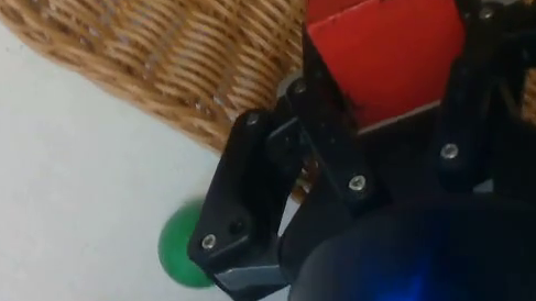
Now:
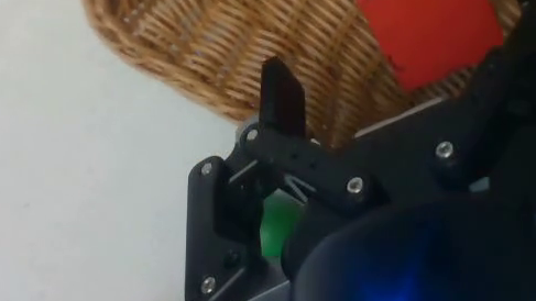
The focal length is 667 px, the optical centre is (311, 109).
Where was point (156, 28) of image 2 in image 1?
[71, 7]
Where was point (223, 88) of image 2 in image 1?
[153, 81]
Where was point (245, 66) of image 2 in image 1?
[179, 55]
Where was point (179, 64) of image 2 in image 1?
[99, 52]
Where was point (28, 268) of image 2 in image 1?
out of view
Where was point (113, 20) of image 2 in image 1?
out of view
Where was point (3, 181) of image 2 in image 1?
out of view
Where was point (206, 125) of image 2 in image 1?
[130, 121]
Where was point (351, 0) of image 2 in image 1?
out of view
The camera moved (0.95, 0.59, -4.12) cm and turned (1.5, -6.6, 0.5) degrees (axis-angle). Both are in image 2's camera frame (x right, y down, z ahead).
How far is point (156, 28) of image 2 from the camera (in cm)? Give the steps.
In image 1: (71, 7)
Lens distortion: small
With the camera's turn undone = (71, 7) rotated by (-1.5, 6.6, -0.5) degrees = (155, 30)
Parallax in y = 30 - 28 = 2 px, too small to triangulate
Estimated depth ≈ 31.2 cm
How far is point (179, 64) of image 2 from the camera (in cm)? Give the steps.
In image 1: (99, 52)
Lens distortion: small
With the camera's turn undone = (99, 52) rotated by (-1.5, 6.6, -0.5) degrees = (181, 72)
Parallax in y = 72 - 64 = 8 px, too small to triangulate
Estimated depth ≈ 31.2 cm
